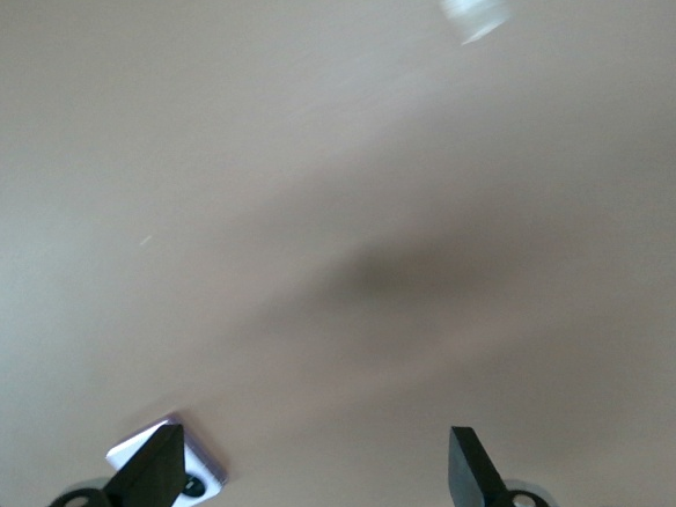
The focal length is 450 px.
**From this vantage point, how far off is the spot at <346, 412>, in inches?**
Approximately 14.7 inches

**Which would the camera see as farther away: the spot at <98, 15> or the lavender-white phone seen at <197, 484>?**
The lavender-white phone seen at <197, 484>

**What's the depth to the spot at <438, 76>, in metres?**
Approximately 0.286 metres

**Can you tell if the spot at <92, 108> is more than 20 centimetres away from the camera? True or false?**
True

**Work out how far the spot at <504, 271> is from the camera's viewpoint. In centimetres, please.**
Approximately 32.0 centimetres

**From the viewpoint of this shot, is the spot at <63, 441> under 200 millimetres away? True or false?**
False

